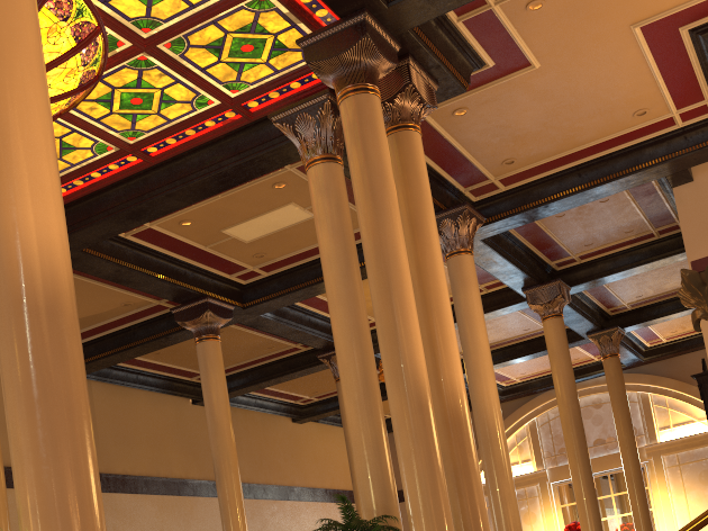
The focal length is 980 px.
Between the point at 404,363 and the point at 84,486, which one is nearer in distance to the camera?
the point at 84,486

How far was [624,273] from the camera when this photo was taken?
643 inches

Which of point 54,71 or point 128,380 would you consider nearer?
point 54,71

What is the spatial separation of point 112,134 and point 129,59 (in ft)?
4.46

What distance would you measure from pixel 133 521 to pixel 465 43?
10.9 metres

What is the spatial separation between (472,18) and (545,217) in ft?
14.7

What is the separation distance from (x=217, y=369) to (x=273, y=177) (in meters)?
3.45

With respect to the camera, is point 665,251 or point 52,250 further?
point 665,251

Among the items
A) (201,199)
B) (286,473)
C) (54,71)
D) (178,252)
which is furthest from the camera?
(286,473)

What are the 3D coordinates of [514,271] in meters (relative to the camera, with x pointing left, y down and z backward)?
(-2.46, 0.09, -15.31)

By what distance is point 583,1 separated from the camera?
9537 mm

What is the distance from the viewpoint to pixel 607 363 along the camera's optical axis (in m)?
19.5

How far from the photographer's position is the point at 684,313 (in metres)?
19.4

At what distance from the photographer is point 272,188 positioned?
39.5 ft

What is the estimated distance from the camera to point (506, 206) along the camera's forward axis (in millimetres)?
13229

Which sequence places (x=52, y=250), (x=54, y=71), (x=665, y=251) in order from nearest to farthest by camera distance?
(x=52, y=250) → (x=54, y=71) → (x=665, y=251)

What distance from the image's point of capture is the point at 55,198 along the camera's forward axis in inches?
182

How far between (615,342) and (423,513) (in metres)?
13.0

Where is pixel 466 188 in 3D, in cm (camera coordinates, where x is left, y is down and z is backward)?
(-142, -95, -1290)

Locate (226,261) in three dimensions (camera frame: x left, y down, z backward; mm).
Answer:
(1747, -24, -13899)

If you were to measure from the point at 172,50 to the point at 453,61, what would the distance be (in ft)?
8.35

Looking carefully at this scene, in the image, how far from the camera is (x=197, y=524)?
18.6 m

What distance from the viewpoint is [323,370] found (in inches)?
794
